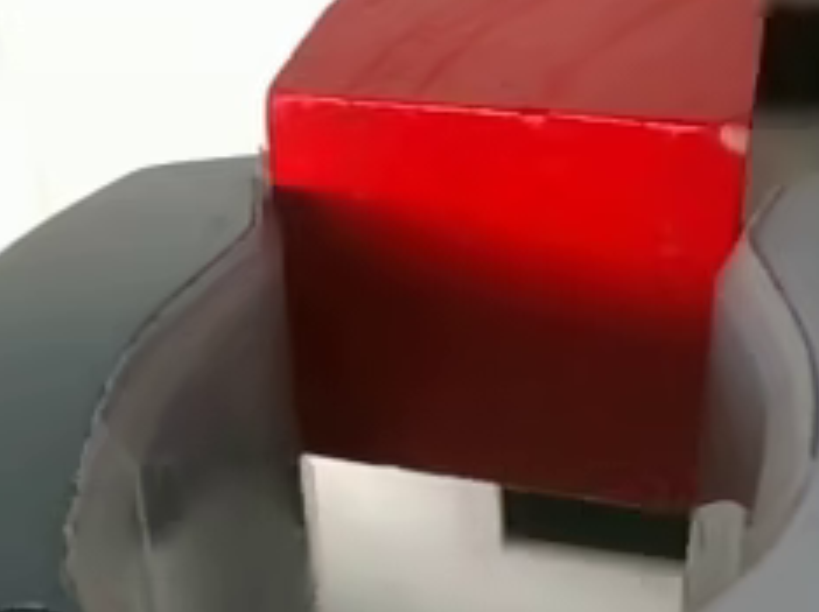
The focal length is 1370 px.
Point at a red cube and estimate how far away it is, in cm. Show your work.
Pixel: (509, 120)
Endpoints: (275, 184), (738, 234)
Size in the image = √((738 − 275)² + (234 − 184)²) = 466 px
Physical size ≈ 3.8 cm
Depth = focal length × physical size / size in the image = 1370 × 3.8 / 466 = 11.2 cm
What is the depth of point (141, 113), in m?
0.22
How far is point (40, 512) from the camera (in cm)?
8.3
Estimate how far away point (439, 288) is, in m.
0.12
